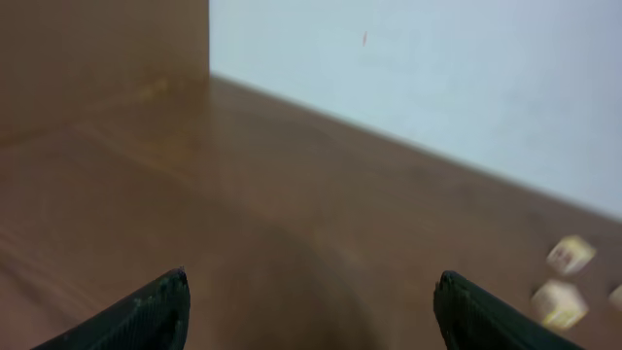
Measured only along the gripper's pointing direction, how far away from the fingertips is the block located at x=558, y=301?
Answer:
About 171 mm along the axis.
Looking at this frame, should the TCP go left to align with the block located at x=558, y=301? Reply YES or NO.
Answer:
NO
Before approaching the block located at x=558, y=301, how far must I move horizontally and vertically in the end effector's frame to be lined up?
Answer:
Move 263 mm to the right and 196 mm down.
